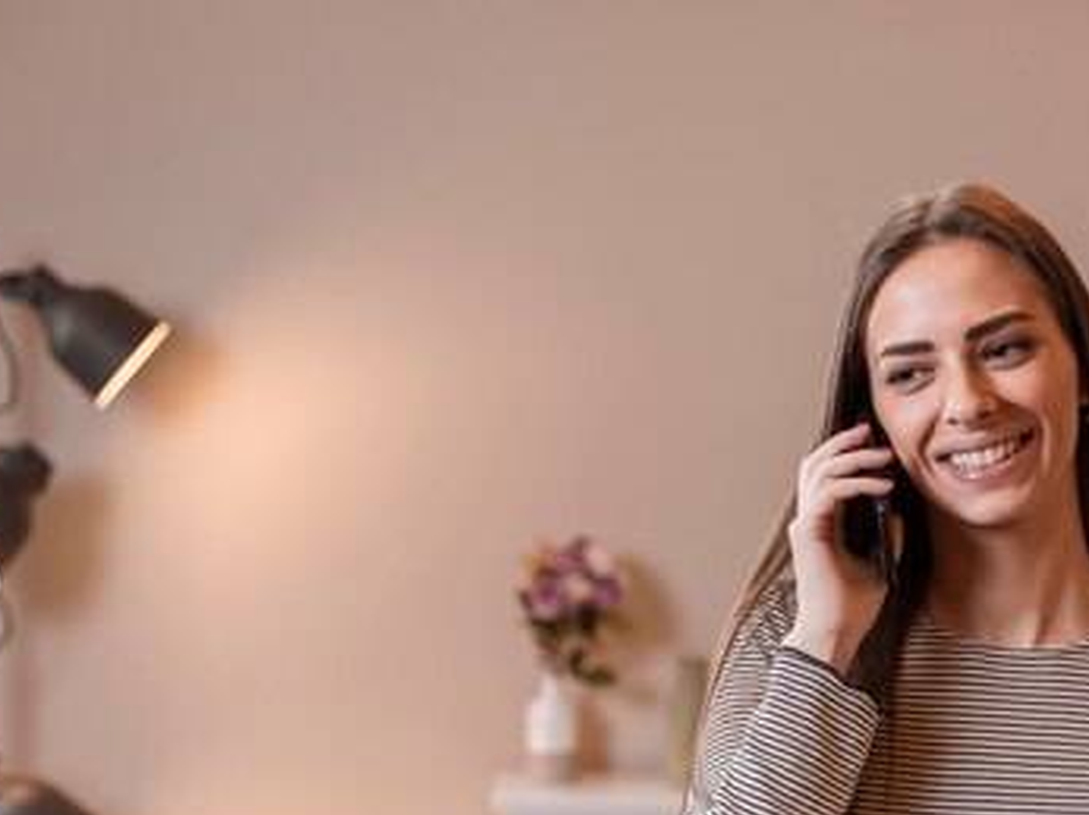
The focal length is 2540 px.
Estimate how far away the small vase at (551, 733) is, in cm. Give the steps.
Edges: (552, 673), (552, 782)
Actual size ≈ 17.8 cm
Size in pixels = 782 - 673 = 109 px
Distance = focal length * actual size / size in pixels = 2540 * 17.8 / 109 = 414.8 cm
